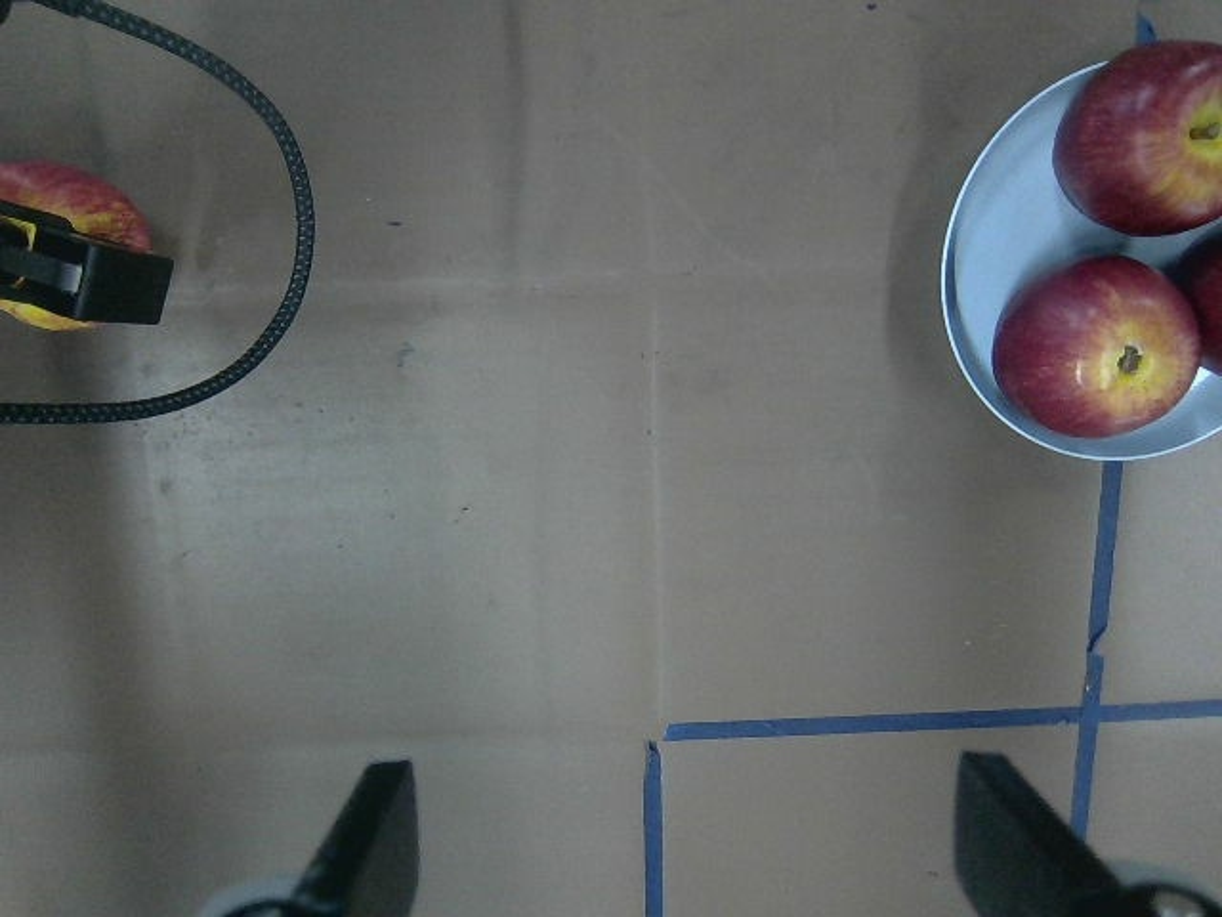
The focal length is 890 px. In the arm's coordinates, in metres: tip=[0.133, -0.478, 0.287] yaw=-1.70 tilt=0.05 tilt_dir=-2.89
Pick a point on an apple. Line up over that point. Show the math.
Apple: pixel (1096, 344)
Going straight down, the gripper lands at: (632, 490)
Offset right in the picture ≈ 0.191 m
Offset up in the picture ≈ 0.070 m
Picture right, in the arm's axes = (cos(yaw), sin(yaw)) = (cos(-1.70), sin(-1.70)) = (-0.129, -0.992)
Picture up, in the arm's axes = (-sin(yaw), cos(yaw)) = (0.992, -0.129)
Move = offset right · picture right + offset up · picture up = 0.191 · (-0.129, -0.992) + 0.070 · (0.992, -0.129) = (0.045, -0.199) m
New position = tip + move = (0.133, -0.478) + (0.045, -0.199) = (0.178, -0.677) m
Distance to move = √(0.045² + (-0.199)²) = 0.204 m
Already lined up (within 0.02 m)? 0.204 ≥ 0.02, so no
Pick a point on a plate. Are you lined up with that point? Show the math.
Plate: pixel (1016, 228)
Going straight down, the gripper lands at: (632, 490)
Offset right in the picture ≈ 0.184 m
Offset up in the picture ≈ 0.124 m
Picture right, in the arm's axes = (cos(yaw), sin(yaw)) = (cos(-1.70), sin(-1.70)) = (-0.129, -0.992)
Picture up, in the arm's axes = (-sin(yaw), cos(yaw)) = (0.992, -0.129)
Move = offset right · picture right + offset up · picture up = 0.184 · (-0.129, -0.992) + 0.124 · (0.992, -0.129) = (0.099, -0.199) m
New position = tip + move = (0.133, -0.478) + (0.099, -0.199) = (0.232, -0.677) m
Distance to move = √(0.099² + (-0.199)²) = 0.222 m
Lined up (within 0.02 m)? 0.222 ≥ 0.02, so no
